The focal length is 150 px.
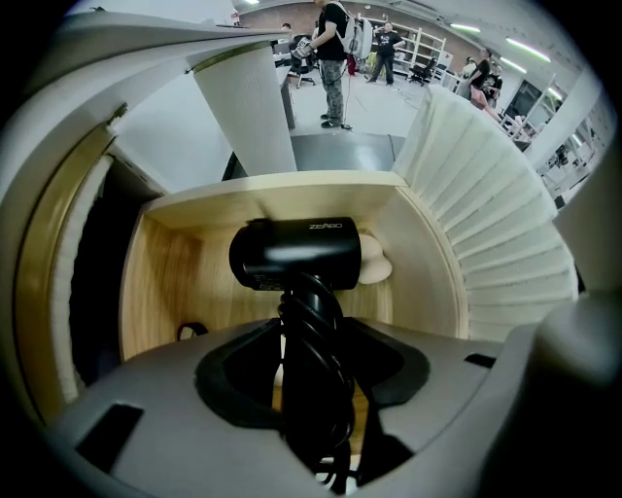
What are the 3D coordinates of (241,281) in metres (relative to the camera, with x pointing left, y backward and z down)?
(0.061, -0.120, 0.029)

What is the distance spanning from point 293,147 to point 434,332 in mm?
1270

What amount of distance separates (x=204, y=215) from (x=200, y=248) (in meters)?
0.088

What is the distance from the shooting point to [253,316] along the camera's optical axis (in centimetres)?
16.7

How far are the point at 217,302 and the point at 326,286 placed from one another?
16.0cm

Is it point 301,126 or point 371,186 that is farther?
point 301,126

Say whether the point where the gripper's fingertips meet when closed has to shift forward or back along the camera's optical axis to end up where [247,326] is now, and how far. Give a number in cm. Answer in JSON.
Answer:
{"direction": "back", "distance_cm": 3.8}

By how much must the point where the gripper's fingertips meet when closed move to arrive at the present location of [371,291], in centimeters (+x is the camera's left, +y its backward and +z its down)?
(-6.6, -5.9, -0.1)

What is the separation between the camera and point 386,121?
4.520ft

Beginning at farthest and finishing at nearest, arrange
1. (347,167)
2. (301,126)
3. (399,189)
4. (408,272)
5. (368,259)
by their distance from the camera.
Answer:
(301,126)
(347,167)
(368,259)
(408,272)
(399,189)

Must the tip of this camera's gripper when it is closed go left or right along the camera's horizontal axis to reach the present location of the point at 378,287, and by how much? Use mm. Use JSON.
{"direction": "right", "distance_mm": 76}

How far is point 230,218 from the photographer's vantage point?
0.450 ft

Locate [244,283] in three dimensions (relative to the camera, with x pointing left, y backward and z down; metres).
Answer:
(0.059, -0.121, 0.031)

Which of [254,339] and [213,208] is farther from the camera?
[213,208]

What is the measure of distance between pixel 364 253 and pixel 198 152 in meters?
0.987

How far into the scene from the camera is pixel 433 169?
7.4 centimetres

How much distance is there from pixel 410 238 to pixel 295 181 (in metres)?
0.109

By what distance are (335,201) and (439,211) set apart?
0.272 feet

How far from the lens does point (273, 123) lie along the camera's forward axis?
47.7 centimetres

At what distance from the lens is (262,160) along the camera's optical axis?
0.591 meters

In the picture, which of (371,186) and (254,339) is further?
(371,186)

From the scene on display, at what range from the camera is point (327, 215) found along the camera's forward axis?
0.452 feet

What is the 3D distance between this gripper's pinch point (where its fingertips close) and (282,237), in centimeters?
7.0

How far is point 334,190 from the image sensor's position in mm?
109

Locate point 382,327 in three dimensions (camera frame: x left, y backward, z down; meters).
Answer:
(-0.039, -0.070, 0.043)

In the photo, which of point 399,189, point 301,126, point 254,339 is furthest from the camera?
point 301,126

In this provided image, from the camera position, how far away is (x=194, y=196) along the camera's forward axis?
0.351 ft
